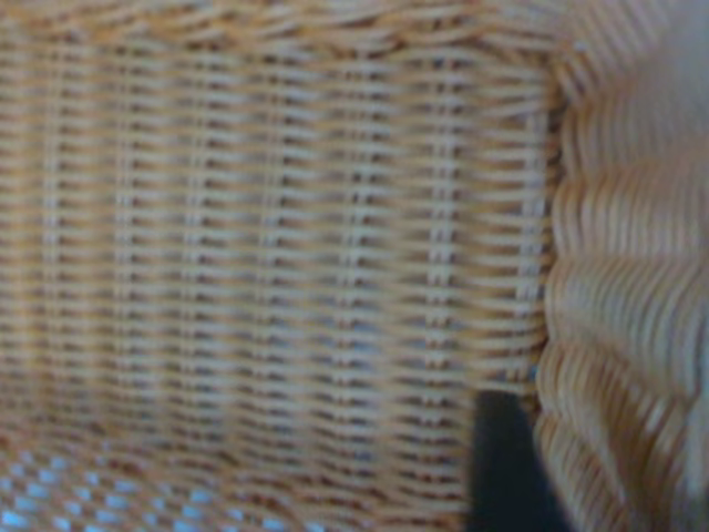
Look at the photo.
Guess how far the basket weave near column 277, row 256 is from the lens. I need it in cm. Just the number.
19.6

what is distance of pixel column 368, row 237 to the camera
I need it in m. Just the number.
0.186

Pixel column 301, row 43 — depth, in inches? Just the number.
7.0

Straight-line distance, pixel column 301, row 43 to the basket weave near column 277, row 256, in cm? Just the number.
5.9

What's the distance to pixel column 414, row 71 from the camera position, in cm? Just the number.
17.4

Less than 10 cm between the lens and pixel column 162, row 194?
Nope.

